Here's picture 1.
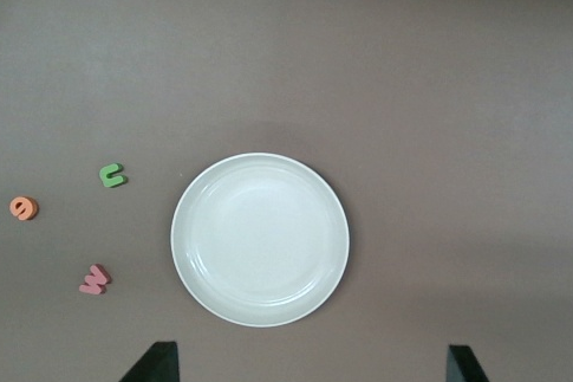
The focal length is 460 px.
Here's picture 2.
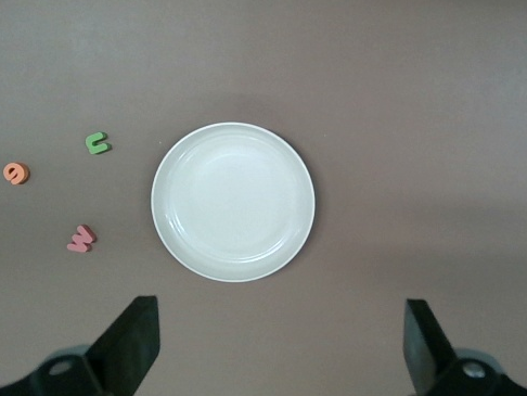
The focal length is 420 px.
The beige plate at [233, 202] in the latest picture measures 7.8 in across.
